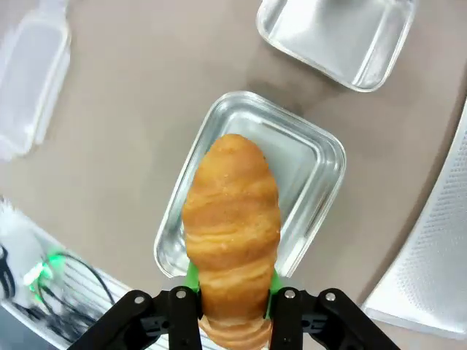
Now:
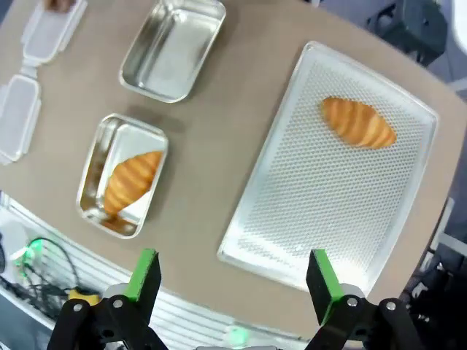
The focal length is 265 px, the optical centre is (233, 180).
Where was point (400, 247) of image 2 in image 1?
out of view
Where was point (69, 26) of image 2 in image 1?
out of view
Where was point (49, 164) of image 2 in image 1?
[82, 166]
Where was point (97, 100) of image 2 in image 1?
[184, 59]
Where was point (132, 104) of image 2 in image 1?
[256, 78]
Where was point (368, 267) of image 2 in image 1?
out of view
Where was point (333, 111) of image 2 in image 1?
out of view
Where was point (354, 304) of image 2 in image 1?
on the gripper
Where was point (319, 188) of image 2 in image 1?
out of view
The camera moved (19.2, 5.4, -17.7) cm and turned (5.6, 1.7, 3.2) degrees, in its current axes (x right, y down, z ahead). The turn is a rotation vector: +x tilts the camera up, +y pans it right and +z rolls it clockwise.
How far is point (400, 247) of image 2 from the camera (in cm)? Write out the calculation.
Same point in image 1: out of view, so can't triangulate
Depth: about 44.4 cm
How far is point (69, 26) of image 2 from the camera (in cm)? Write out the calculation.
Same point in image 1: out of view, so can't triangulate
Depth: about 41.8 cm
